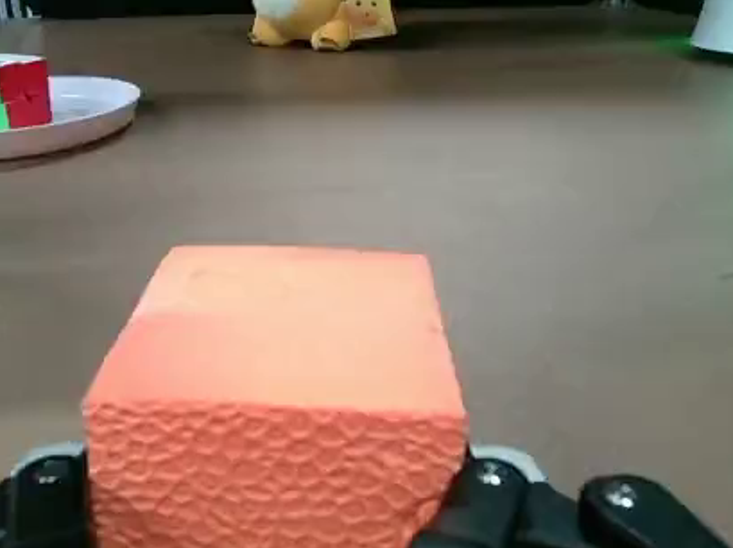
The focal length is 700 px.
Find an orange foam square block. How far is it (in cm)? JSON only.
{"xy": [276, 414], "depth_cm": 10.1}
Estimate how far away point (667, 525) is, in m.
0.092
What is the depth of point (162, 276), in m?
0.140
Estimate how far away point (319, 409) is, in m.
0.100
